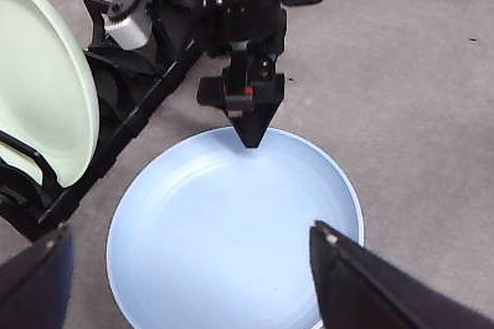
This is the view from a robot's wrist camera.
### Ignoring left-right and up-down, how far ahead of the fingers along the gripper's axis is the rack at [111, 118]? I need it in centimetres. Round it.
about 40 centimetres

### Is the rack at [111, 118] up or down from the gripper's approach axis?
down

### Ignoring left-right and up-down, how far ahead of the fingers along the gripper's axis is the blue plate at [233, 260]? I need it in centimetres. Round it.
about 26 centimetres

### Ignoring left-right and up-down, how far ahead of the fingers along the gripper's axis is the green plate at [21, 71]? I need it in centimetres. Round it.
about 38 centimetres

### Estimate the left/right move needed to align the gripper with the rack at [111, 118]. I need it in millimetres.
78 millimetres to the left

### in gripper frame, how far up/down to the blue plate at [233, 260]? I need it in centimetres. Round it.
18 centimetres down

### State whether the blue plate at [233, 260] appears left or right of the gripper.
right

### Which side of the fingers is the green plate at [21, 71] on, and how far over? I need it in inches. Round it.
6 inches to the left

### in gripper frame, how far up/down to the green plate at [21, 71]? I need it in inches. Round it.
2 inches down

